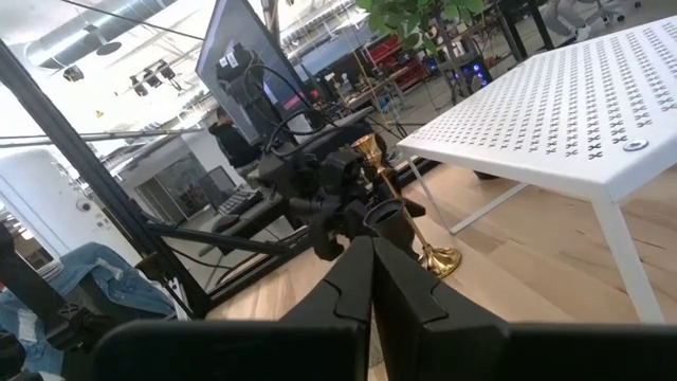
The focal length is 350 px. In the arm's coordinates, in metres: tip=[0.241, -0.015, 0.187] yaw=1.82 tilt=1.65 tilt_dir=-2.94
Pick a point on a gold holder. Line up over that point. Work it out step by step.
Gold holder: pixel (440, 258)
Going straight down, the gripper lands at: (449, 373)
Gap right in the picture ≈ 0.024 m (as if seen from straight overhead; perspective puts the point's pixel left of the landing spot)
Gap up in the picture ≈ 0.311 m
Picture right, in the arm's axes = (cos(yaw), sin(yaw)) = (cos(1.82), sin(1.82)) = (-0.247, 0.969)
Picture up, in the arm's axes = (-sin(yaw), cos(yaw)) = (-0.969, -0.247)
Move = gap right · picture right + gap up · picture up = 0.024 · (-0.247, 0.969) + 0.311 · (-0.969, -0.247) = (-0.307, -0.054) m
Target = tip + move = (0.241, -0.015) + (-0.307, -0.054) = (-0.066, -0.069) m
Distance to move = √((-0.307)² + (-0.054)²) = 0.312 m
Already lined up (within 0.02 m)? 0.312 ≥ 0.02, so no
